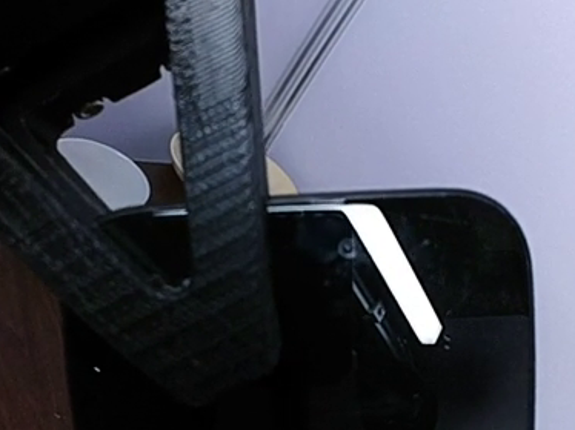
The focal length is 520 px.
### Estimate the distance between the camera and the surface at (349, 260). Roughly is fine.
About 7cm.

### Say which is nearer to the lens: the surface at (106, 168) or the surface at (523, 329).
The surface at (523, 329) is in front.

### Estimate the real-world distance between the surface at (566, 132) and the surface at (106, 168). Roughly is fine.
My estimate is 50cm.

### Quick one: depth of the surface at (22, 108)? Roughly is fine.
It's 8cm away.

